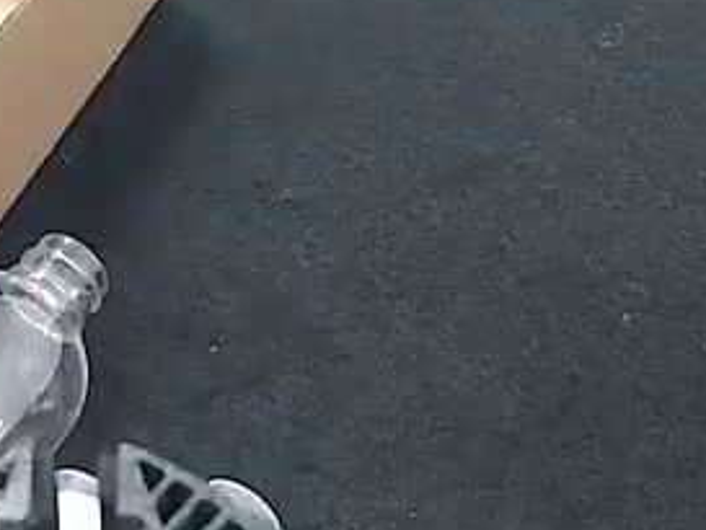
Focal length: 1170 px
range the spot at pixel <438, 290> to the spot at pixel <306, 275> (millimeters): 28
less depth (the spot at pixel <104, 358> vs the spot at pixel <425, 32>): spot at pixel <104, 358>
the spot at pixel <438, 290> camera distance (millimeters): 256
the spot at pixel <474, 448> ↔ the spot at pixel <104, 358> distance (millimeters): 75
